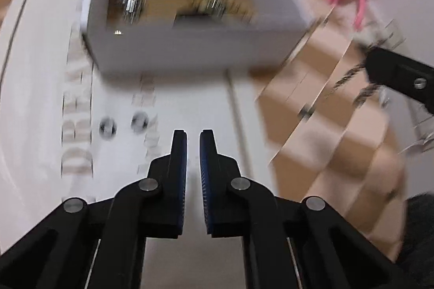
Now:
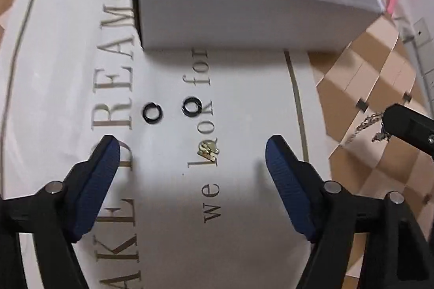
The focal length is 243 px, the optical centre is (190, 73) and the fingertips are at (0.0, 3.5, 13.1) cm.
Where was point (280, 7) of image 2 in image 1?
[211, 37]
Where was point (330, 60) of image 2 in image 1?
[269, 75]
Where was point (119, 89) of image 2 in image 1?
[81, 110]
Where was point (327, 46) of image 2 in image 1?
[264, 64]
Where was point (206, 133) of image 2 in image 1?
[152, 144]
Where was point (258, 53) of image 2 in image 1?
[200, 73]
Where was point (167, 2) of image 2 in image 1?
[113, 41]
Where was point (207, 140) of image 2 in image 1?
[153, 149]
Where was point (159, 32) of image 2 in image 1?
[110, 64]
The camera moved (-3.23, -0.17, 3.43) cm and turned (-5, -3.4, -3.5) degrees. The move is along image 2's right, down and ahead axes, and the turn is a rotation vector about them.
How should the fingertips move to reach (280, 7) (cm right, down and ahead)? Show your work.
Match in image 1: (211, 37)
Lens distortion: too large to triangulate
Depth ~ 13.6 cm
Right of the camera ~ 5.4 cm
Down from the camera ~ -4.0 cm
From the fingertips = (right, down, depth) - fingertips = (5.4, -4.0, 13.6) - (0.0, 3.5, 13.1) = (5.4, -7.5, 0.5) cm
If I closed now, would that point be between the fingertips? no
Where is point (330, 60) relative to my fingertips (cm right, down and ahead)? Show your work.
Match in image 1: (269, 75)
Lens distortion: too large to triangulate
Depth ~ 19.7 cm
Right of the camera ~ 12.8 cm
Down from the camera ~ -1.2 cm
From the fingertips = (right, down, depth) - fingertips = (12.8, -1.2, 19.7) - (0.0, 3.5, 13.1) = (12.8, -4.7, 6.6) cm
If I closed now, would that point be between the fingertips? no
